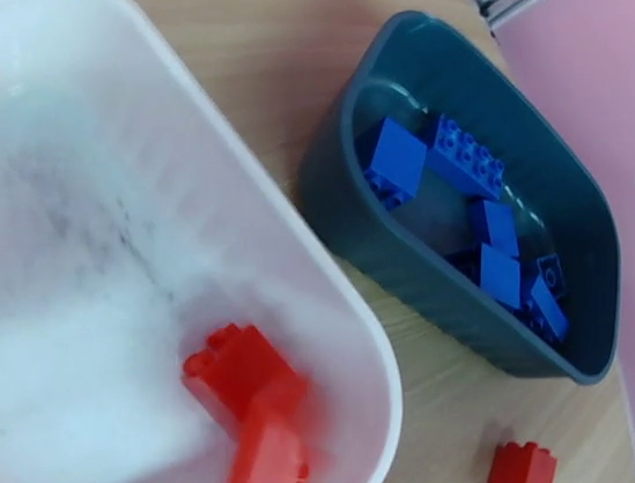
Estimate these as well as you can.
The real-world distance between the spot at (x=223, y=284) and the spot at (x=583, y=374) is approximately 0.21 m.
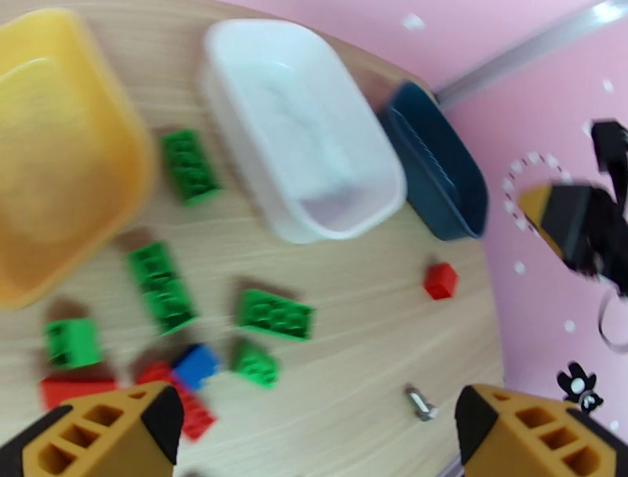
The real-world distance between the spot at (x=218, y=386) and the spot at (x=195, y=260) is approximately 0.10 m.
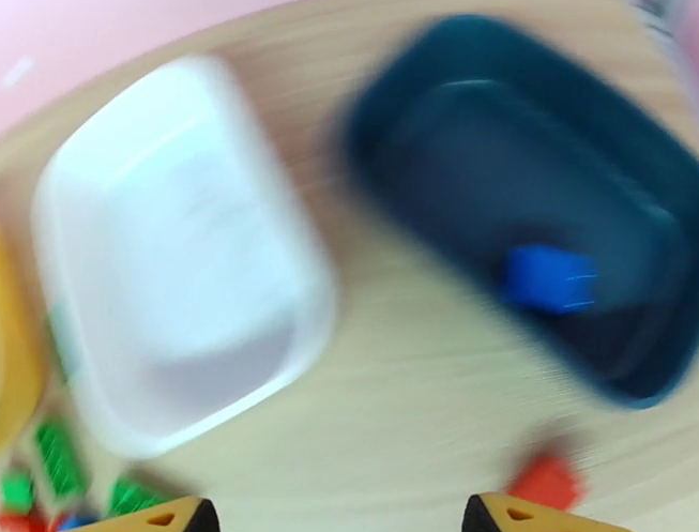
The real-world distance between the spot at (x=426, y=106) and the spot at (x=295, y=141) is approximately 0.10 m.
